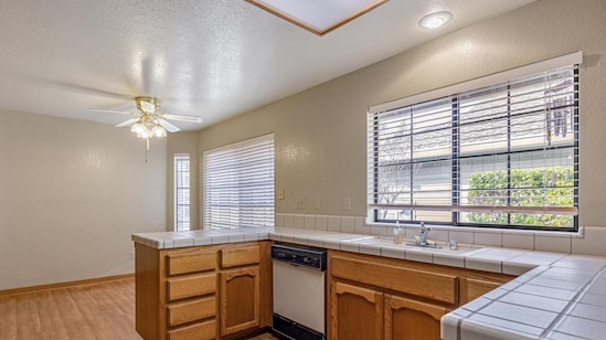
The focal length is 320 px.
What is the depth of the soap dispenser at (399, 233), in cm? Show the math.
Edge pixels: (398, 220), (398, 244)
True size ≈ 17.4 cm
Apparent size = 244 - 220 = 24 px
Depth = focal length · true size / apparent size = 320 · 17.4 / 24 = 232.0 cm
